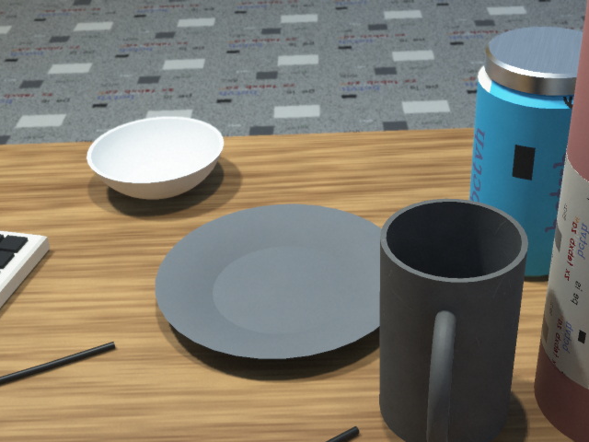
what is distance of the plate seen at x=274, y=281 to the camera
Answer: Roughly 59.2 cm from the viewpoint.
Say the depth of the mug seen at x=446, y=313.
Answer: I'd say 40.8 cm.
Quick one: the bowl seen at x=155, y=157 or pixel x=330, y=296, which is farther out from the camera?
Answer: The bowl seen at x=155, y=157 lies farther out.
How far away does pixel x=197, y=300 sit from the point where this was shot?
Answer: Maybe 57.0 cm.
Distance, pixel x=166, y=279 to the mug seen at x=446, y=313?
Answer: Approximately 23.3 cm.
What's the depth to pixel x=166, y=279?
Answer: Around 58.1 cm.
How far into the scene is pixel x=331, y=224, counting from the camera?
Answer: 63.0 cm, roughly.
Pixel x=137, y=143: more than 30 cm from the lens or not?
Answer: yes
